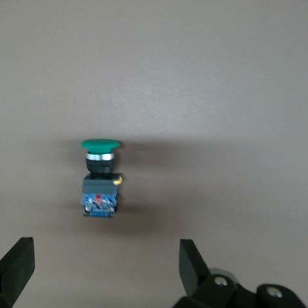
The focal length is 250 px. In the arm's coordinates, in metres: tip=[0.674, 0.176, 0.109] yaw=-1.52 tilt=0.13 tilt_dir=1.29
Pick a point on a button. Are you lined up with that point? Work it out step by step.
Button: at (99, 181)
Going straight down, the gripper lands at: (127, 200)
Error right in the image ≈ -0.025 m
Error up in the image ≈ 0.027 m
Image right, in the arm's axes = (cos(yaw), sin(yaw)) = (cos(-1.52), sin(-1.52)) = (0.051, -0.999)
Image up, in the arm's axes = (-sin(yaw), cos(yaw)) = (0.999, 0.051)
Move = error right × image right + error up × image up = -0.025 × (0.051, -0.999) + 0.027 × (0.999, 0.051) = (0.026, 0.026) m
New position = tip + move = (0.674, 0.176) + (0.026, 0.026) = (0.700, 0.202) m
Distance to move = √(0.026² + 0.026²) = 0.037 m
Lined up (within 0.02 m)? 0.037 ≥ 0.02, so no
